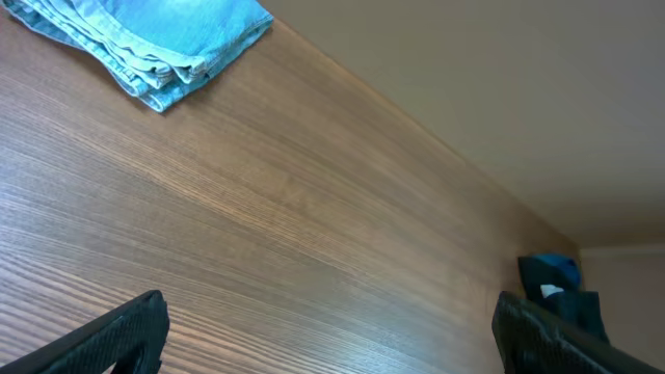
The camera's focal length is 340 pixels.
Query: How much distance separates the camera from the surface at 40,102? Measure in cm. Leave out the unit.
Result: 35.3
Query: Distance between the surface at 644,295 and the surface at 133,322 please
Measure in cm. Leave out the unit.
Result: 117.8
Query: does the surface at 133,322 sit further than 20 cm away from the lens
Answer yes or no.
Result: no
Query: Work out how far the surface at 644,295 is from the camera's viewpoint. Measure in cm. Leave out the unit.
Result: 85.9
Query: Estimate depth: the surface at 30,214. Measure in cm. Leave out the unit.
Result: 31.9
Query: Let me know the depth of the surface at 38,314. Measure in cm. Leave out the unit.
Result: 30.0
Query: The surface at 529,336 or the surface at 458,34: which one is farther away from the camera?
Result: surface at 458,34
